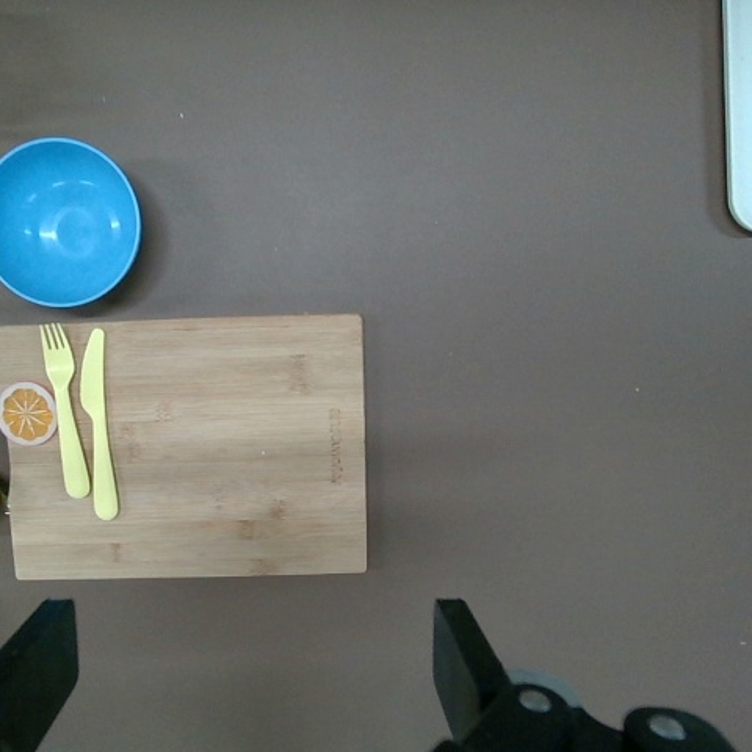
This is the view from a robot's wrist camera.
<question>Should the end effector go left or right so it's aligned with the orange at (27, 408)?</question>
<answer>left</answer>
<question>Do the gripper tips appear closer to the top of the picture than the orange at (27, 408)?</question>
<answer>no</answer>
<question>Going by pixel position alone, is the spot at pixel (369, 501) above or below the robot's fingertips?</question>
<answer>above</answer>
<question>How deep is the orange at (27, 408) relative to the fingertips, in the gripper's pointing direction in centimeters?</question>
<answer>38.1</answer>
